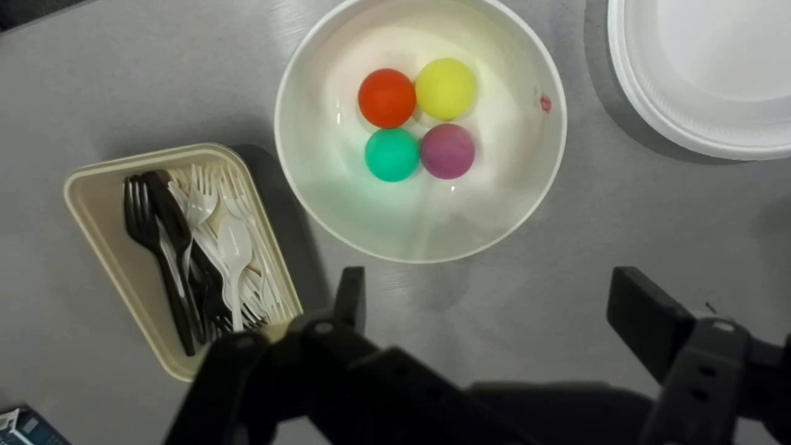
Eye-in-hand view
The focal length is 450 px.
**Please report the distance between the lens and the rectangular beige tray. I need it in inches. Leave out the unit.**
14.7

**How far would I have to move to get from the round white bowl at (420, 230) to the orange-red ball at (387, 97) in a straight line, in inches? Leave out the unit.**
4.0

**Report the depth value at the round white bowl. I need it in inches. Leave out the unit.**
13.4

**How about the orange-red ball at (387, 97), does it exceed 3 in across?**
nope

**Estimate the green ball at (392, 155)'s real width, not how big it looks in the image. I need it in inches. Leave out the unit.**
1.5

**What's the 3D distance the green ball at (392, 155) to the rectangular beige tray at (102, 201), in inches? Leave out the unit.**
9.7

